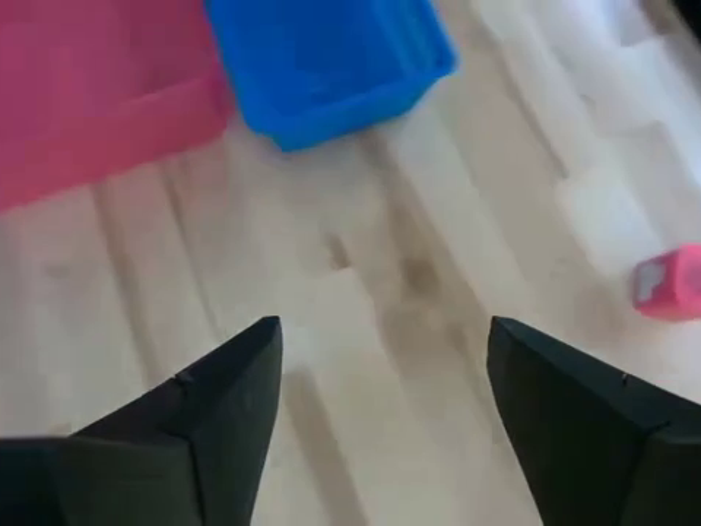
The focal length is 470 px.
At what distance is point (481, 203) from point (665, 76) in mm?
153

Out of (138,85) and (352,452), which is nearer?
(352,452)

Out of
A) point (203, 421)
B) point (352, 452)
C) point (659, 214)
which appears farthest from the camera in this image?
point (659, 214)

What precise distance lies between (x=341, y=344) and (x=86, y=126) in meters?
0.17

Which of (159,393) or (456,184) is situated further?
(456,184)

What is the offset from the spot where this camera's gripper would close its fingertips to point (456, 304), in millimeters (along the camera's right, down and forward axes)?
(50, 6, 163)

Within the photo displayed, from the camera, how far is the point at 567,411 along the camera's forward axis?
7.7 centimetres

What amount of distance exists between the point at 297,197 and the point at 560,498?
0.755 ft

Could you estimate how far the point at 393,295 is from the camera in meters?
0.27

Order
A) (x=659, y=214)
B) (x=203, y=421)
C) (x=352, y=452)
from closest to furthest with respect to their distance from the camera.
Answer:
(x=203, y=421), (x=352, y=452), (x=659, y=214)

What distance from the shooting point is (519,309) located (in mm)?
272

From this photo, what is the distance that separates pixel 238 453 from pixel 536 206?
10.07 inches

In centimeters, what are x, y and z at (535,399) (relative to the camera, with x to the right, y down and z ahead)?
(3.4, 2.5, 8.7)

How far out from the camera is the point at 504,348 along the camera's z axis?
0.322 feet

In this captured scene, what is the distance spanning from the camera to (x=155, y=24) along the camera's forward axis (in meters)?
0.31

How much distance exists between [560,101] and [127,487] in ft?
1.07

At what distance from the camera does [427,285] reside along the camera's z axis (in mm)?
274

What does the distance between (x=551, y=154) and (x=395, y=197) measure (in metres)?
0.10

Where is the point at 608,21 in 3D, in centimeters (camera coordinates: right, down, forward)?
(17.3, -16.2, 31.5)

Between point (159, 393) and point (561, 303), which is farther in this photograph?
point (561, 303)

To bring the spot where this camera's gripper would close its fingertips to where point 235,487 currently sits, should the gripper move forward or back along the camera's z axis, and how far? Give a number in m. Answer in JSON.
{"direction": "back", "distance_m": 0.036}

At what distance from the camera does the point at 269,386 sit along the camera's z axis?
0.301ft

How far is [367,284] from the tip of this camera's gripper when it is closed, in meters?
0.17

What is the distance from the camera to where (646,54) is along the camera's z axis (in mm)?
309

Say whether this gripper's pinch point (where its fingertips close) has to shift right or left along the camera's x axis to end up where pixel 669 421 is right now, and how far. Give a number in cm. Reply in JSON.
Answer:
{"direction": "right", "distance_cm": 3.2}

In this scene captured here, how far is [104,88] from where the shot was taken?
0.30 meters

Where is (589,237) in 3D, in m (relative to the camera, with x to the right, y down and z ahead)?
(0.141, -0.015, 0.281)
